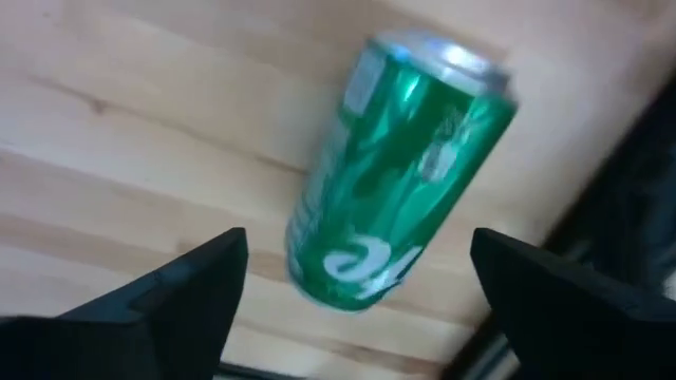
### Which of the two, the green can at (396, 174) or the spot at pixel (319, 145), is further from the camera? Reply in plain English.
Between the green can at (396, 174) and the spot at pixel (319, 145), the more distant from the lens is the spot at pixel (319, 145).

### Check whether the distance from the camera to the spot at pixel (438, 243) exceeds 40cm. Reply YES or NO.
NO

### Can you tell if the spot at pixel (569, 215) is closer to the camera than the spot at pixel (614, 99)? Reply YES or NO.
NO

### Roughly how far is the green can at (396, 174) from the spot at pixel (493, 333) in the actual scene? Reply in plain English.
The vector from the green can at (396, 174) to the spot at pixel (493, 333) has a length of 19.5cm.

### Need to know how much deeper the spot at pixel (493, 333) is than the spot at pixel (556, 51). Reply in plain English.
Taking the spot at pixel (556, 51) as the reference, the spot at pixel (493, 333) is farther away by 8.5cm.

